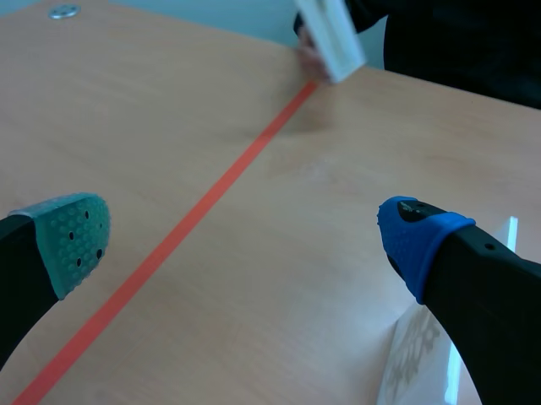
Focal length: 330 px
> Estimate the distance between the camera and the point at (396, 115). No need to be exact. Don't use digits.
Fifty-three centimetres
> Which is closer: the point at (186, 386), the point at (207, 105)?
The point at (186, 386)
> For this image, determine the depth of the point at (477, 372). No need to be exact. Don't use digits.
Eight centimetres
